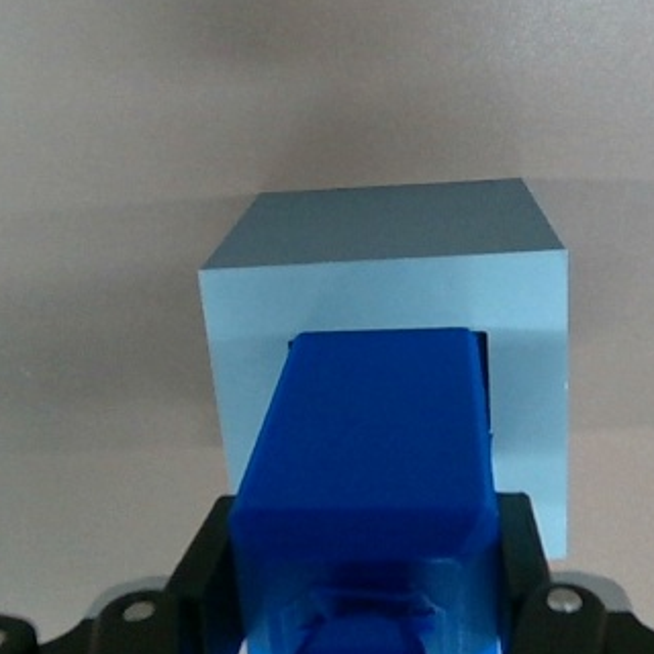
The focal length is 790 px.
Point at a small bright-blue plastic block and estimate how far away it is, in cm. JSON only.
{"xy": [362, 526], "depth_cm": 13.0}
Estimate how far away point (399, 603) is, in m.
0.127
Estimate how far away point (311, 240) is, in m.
0.212
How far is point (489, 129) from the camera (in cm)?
26.4
